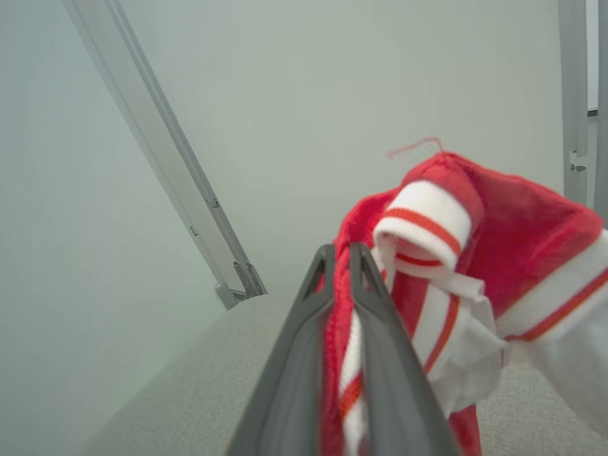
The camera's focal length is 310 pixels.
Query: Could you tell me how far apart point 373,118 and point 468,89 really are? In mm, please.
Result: 188
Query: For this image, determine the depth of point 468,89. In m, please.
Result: 0.518
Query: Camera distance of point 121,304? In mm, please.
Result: 860
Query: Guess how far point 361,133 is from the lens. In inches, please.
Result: 26.6
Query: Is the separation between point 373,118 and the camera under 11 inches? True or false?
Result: False
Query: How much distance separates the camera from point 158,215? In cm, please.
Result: 95.4
